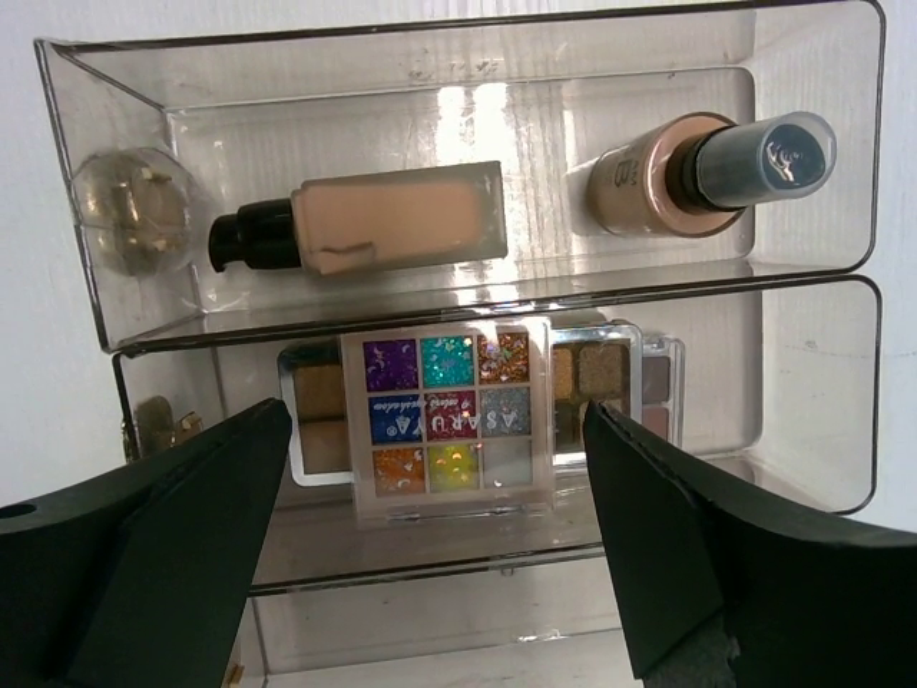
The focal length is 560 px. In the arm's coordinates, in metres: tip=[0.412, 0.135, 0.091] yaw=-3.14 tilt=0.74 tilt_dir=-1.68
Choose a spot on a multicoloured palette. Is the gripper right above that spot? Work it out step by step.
Multicoloured palette: at (450, 412)
Going straight down, the gripper lands at: (427, 382)
Offset right in the image ≈ 0.007 m
Offset up in the image ≈ -0.011 m
Image right, in the arm's axes = (cos(yaw), sin(yaw)) = (cos(-3.14), sin(-3.14)) = (-1.000, -0.002)
Image up, in the arm's axes = (-sin(yaw), cos(yaw)) = (0.002, -1.000)
Move = offset right × image right + offset up × image up = 0.007 × (-1.000, -0.002) + (-0.011) × (0.002, -1.000) = (-0.007, 0.011) m
Goal = tip + move = (0.412, 0.135) + (-0.007, 0.011) = (0.405, 0.146) m
Length of the move = √((-0.007)² + 0.011²) = 0.013 m
Lined up (within 0.02 m)? 0.013 < 0.02, so yes
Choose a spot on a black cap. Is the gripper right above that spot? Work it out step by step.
Black cap: at (255, 235)
Going straight down, the gripper lands at: (427, 382)
Offset right in the image ≈ -0.057 m
Offset up in the image ≈ 0.049 m
Image right, in the arm's axes = (cos(yaw), sin(yaw)) = (cos(-3.14), sin(-3.14)) = (-1.000, -0.002)
Image up, in the arm's axes = (-sin(yaw), cos(yaw)) = (0.002, -1.000)
Move = offset right × image right + offset up × image up = -0.057 × (-1.000, -0.002) + 0.049 × (0.002, -1.000) = (0.057, -0.049) m
Goal = tip + move = (0.412, 0.135) + (0.057, -0.049) = (0.469, 0.086) m
Length of the move = √(0.057² + (-0.049)²) = 0.075 m
Lined up (within 0.02 m)? 0.075 ≥ 0.02, so no
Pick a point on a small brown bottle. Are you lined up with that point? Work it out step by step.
Small brown bottle: at (682, 179)
Going straight down, the gripper lands at: (427, 382)
Offset right in the image ≈ 0.070 m
Offset up in the image ≈ 0.064 m
Image right, in the arm's axes = (cos(yaw), sin(yaw)) = (cos(-3.14), sin(-3.14)) = (-1.000, -0.002)
Image up, in the arm's axes = (-sin(yaw), cos(yaw)) = (0.002, -1.000)
Move = offset right × image right + offset up × image up = 0.070 × (-1.000, -0.002) + 0.064 × (0.002, -1.000) = (-0.070, -0.064) m
Goal = tip + move = (0.412, 0.135) + (-0.070, -0.064) = (0.342, 0.071) m
Length of the move = √((-0.070)² + (-0.064)²) = 0.095 m
Lined up (within 0.02 m)? 0.095 ≥ 0.02, so no
